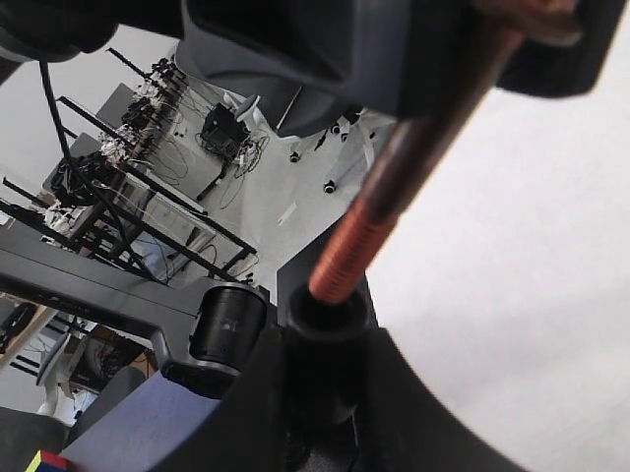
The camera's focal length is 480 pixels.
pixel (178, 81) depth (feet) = 14.0
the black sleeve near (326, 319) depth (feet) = 0.3
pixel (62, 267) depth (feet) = 1.4
